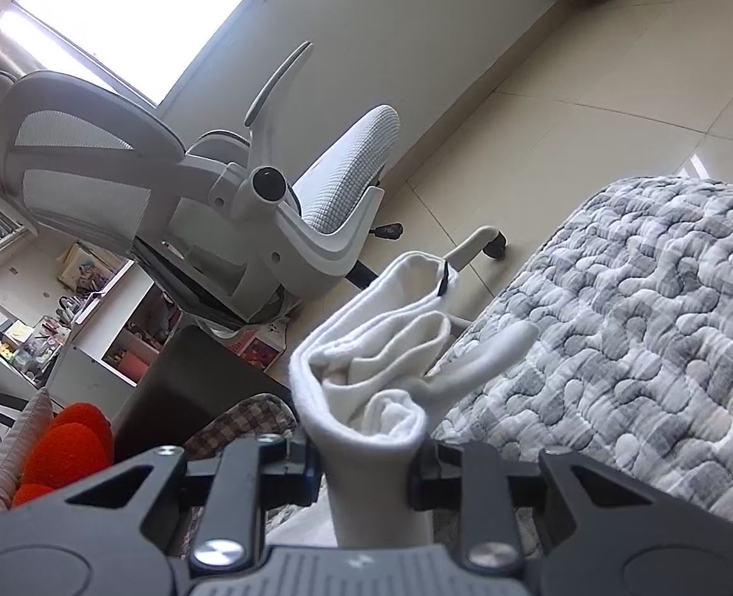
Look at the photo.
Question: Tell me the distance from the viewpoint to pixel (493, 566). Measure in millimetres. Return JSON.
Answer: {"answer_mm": 53}

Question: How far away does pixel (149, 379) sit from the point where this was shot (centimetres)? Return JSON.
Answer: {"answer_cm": 68}

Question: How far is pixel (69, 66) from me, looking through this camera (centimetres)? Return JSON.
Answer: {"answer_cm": 167}

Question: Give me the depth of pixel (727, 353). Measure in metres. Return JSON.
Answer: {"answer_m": 0.16}

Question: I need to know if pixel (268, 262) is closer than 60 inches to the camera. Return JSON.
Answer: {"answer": true}

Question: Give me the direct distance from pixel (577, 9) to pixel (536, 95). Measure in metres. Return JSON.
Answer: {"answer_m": 0.71}

